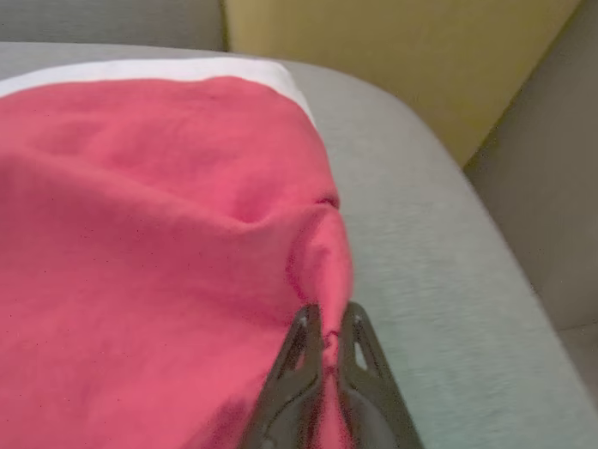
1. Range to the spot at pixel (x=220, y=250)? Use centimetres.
15.1cm.
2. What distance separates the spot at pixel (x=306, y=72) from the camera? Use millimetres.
308mm.
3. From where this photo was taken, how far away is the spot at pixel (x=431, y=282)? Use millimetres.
189mm.
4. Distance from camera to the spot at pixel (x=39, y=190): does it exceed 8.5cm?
Yes.
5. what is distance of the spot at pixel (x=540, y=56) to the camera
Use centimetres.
42.3cm.
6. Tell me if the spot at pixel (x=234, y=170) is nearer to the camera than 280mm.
Yes.
